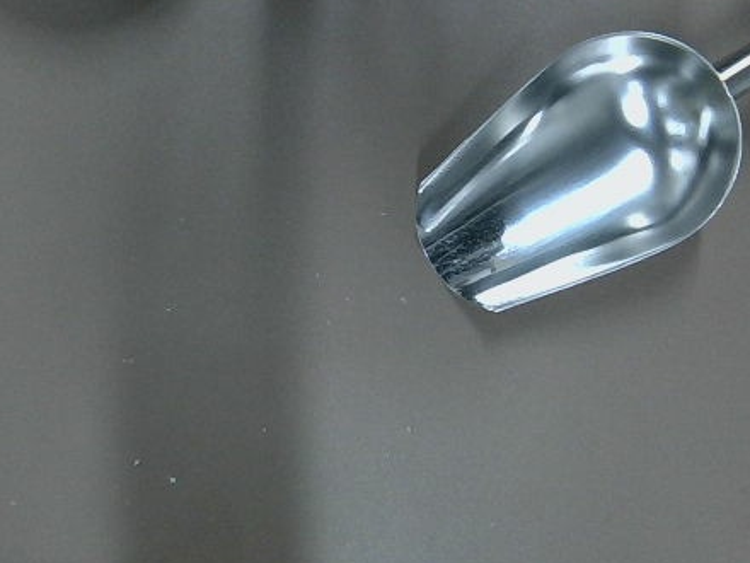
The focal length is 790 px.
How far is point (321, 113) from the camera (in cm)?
38.3
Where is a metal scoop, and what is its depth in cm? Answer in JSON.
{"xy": [611, 157], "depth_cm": 35.4}
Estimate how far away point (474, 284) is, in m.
0.37
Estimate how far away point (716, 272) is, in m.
0.38
